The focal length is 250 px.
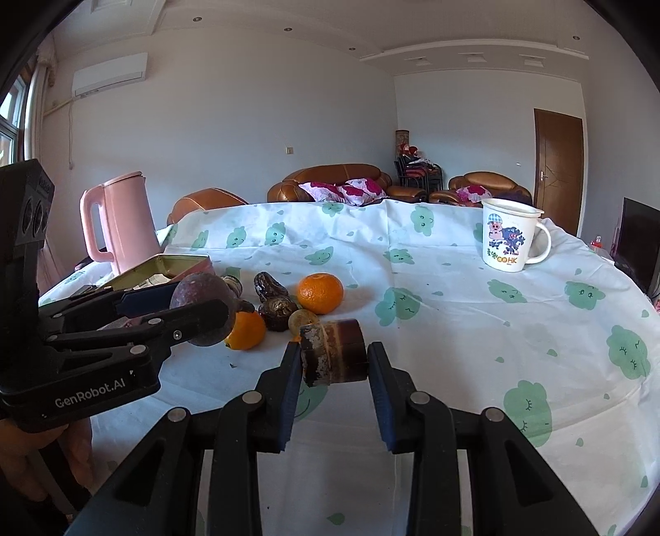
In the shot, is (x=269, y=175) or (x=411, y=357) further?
(x=269, y=175)

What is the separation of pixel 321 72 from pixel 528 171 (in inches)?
135.20

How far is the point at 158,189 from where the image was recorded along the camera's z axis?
1882 mm

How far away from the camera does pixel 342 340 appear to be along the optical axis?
0.115 metres

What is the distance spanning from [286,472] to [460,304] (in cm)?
23.1

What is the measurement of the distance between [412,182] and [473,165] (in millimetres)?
1137

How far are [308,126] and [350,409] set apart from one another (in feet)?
11.381

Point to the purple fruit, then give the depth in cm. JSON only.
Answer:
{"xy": [199, 288], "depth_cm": 14.0}

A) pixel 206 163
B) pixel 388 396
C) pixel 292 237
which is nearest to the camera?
pixel 388 396

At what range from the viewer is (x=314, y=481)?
0.107 m

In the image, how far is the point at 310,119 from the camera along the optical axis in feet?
9.263

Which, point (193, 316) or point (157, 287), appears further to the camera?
point (157, 287)

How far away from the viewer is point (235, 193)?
2.486 meters

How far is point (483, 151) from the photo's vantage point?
3184 millimetres

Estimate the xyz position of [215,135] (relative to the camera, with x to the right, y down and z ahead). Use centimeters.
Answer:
(-122.6, -156.0, 210.5)

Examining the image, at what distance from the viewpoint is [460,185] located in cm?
333.6

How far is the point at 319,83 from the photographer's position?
2707 mm

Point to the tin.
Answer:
[182,264]

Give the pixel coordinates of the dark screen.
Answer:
(639, 239)

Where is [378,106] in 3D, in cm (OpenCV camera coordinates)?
(79.1, -310.8, 358.7)

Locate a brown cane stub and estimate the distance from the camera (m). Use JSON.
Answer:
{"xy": [333, 351], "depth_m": 0.113}
